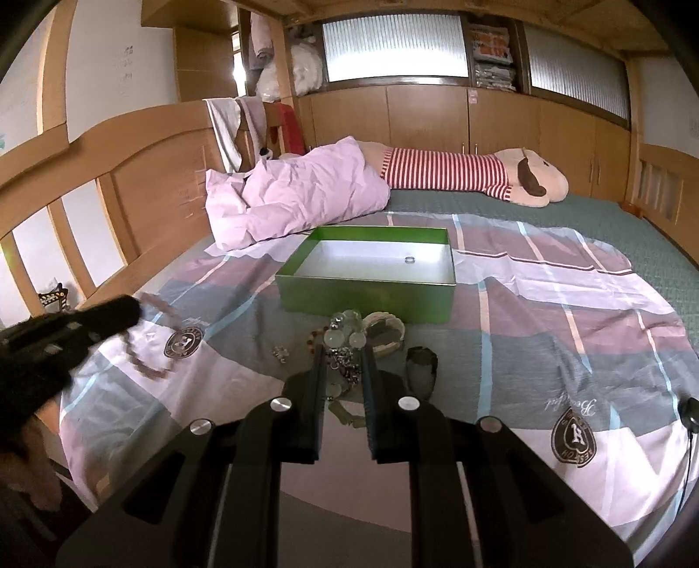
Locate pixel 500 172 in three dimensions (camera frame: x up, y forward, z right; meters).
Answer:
(0.436, 0.856, 0.604)

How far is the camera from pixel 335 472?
0.729 ft

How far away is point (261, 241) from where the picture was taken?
0.701 meters

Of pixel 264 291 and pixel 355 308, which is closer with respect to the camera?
pixel 355 308

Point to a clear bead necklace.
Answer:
(345,334)

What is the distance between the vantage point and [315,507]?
191 mm

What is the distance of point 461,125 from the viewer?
1.006 m

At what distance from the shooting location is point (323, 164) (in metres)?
0.775

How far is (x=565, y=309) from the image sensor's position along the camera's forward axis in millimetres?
357

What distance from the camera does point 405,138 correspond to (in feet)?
3.677

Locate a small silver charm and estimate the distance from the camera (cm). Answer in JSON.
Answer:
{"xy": [280, 352], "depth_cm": 37.3}

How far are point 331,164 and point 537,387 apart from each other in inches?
30.53

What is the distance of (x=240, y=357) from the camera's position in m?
0.368

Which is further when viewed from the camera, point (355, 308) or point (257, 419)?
point (355, 308)

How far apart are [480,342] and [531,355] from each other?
0.267 ft

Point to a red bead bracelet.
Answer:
(313,339)

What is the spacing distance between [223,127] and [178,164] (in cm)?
22.0

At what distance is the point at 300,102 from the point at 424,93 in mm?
613

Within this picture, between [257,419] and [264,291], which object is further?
[264,291]

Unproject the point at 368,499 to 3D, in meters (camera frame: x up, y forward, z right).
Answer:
(-0.204, 0.195, 0.022)
